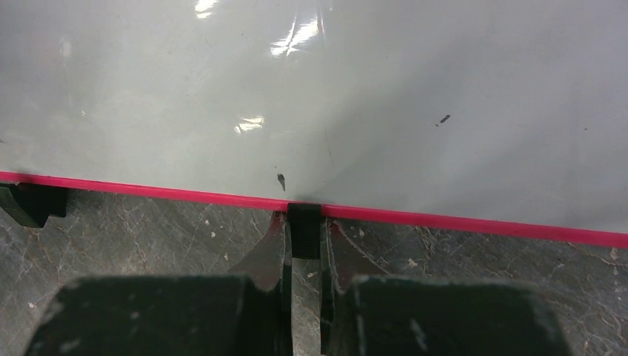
Q: How far are you from the small black edge clip? Measure from the fingertips. (in m)
A: 0.039 m
